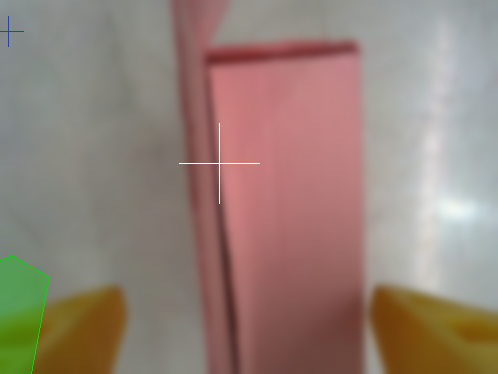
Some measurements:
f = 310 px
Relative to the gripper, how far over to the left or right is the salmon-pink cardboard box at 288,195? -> Right 1.1 centimetres
